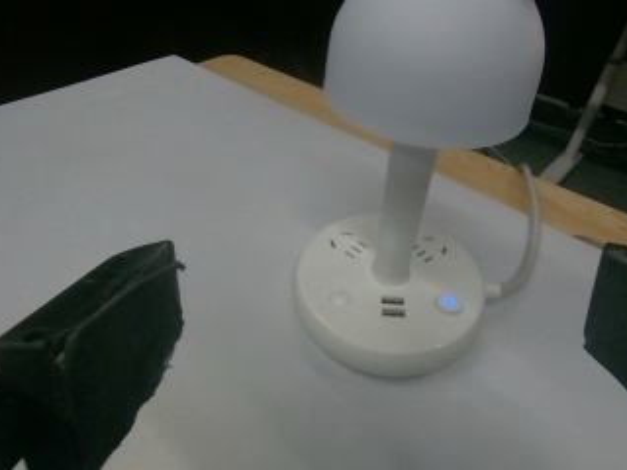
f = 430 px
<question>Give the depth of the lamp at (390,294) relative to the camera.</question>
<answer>Around 249 mm.</answer>
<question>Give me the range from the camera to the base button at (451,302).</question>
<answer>Around 244 mm.</answer>
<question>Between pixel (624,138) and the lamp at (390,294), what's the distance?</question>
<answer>Around 2117 mm.</answer>
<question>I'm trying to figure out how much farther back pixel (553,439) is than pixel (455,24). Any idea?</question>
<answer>Around 77 mm.</answer>
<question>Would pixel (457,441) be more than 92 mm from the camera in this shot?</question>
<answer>Yes.</answer>
